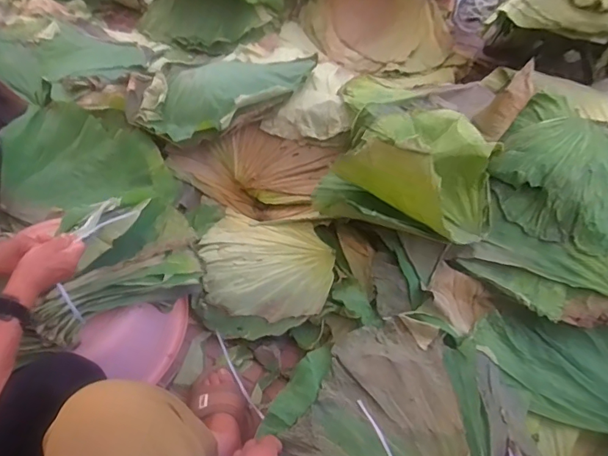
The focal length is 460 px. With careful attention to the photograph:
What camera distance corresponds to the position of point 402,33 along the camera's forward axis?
5.140ft

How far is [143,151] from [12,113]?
1.140 ft

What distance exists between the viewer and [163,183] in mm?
1176

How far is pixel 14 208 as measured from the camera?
3.765ft

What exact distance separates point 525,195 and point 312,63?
1.998ft

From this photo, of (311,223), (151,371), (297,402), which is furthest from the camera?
(311,223)

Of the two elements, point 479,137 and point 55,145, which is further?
point 55,145

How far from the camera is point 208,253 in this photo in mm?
1039

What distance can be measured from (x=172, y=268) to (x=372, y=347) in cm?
39.5

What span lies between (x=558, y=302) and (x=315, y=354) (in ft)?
1.785

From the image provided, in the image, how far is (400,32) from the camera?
157.0 cm

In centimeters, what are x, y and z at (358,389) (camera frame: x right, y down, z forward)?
(8.2, 25.5, 70.6)

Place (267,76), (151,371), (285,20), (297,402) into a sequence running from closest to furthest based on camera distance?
(297,402)
(151,371)
(267,76)
(285,20)

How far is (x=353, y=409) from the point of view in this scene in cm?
69.0

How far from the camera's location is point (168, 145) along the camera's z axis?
119.4 centimetres

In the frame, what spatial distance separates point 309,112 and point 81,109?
61.8cm

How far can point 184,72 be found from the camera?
48.73 inches

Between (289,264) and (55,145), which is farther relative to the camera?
(55,145)

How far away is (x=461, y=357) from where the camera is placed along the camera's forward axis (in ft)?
2.475

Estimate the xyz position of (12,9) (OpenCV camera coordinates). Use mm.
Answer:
(-1081, -800, 1691)

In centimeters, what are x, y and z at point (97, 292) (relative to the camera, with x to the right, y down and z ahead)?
(-37.0, 11.6, 78.3)

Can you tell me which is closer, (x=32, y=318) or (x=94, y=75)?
(x=32, y=318)

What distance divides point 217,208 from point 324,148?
0.301 m
